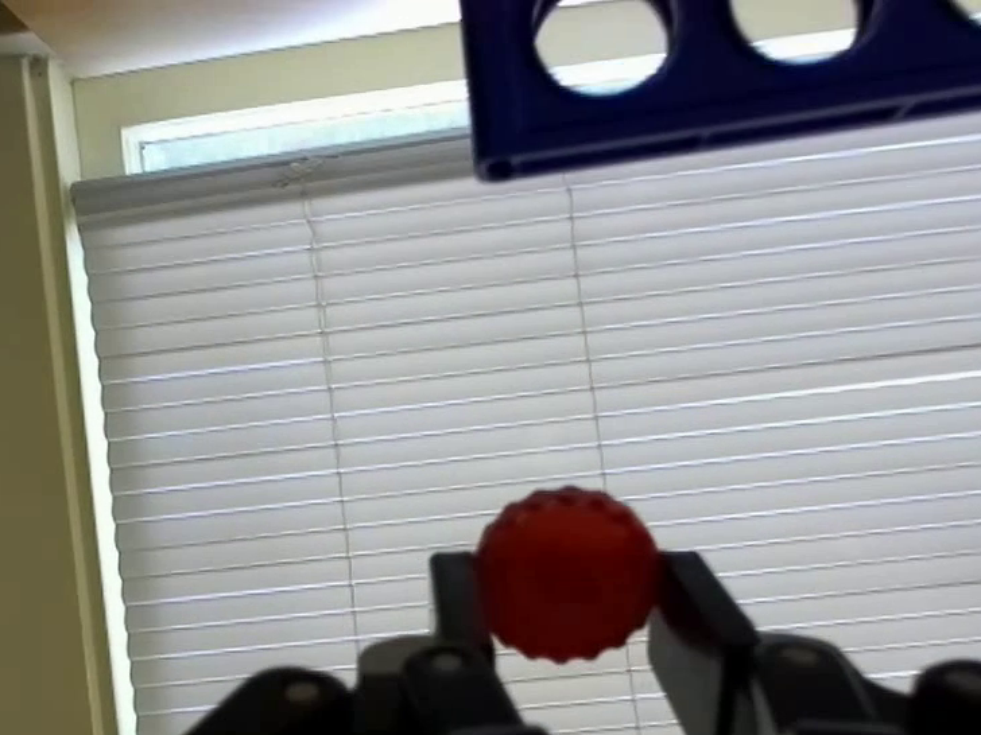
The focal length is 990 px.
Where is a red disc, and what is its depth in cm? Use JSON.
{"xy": [569, 547], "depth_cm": 15.8}
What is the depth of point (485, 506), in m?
0.76
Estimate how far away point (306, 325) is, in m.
0.77
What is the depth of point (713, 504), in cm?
74.7
